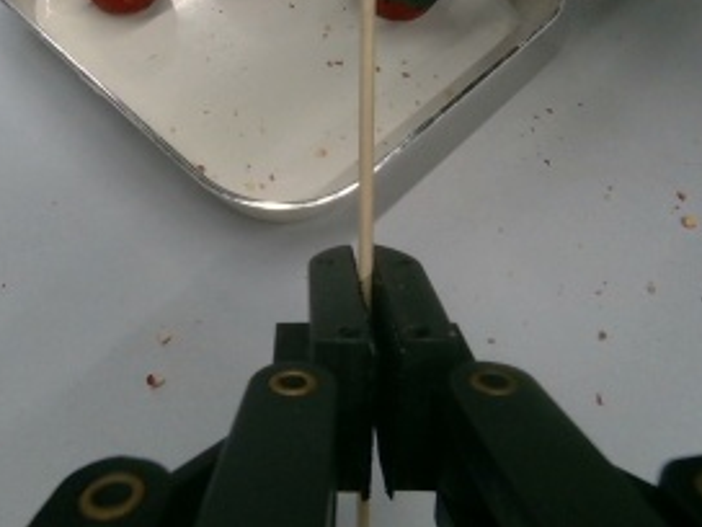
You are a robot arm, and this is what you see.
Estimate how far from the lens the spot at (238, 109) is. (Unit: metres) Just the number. 0.171
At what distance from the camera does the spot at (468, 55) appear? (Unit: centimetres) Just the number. 19.6
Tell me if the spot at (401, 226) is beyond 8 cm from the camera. Yes.
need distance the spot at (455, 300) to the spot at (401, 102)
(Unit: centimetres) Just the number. 6.9
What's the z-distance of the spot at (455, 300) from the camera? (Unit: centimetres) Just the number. 15.4
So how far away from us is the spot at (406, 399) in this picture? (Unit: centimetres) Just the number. 7.5
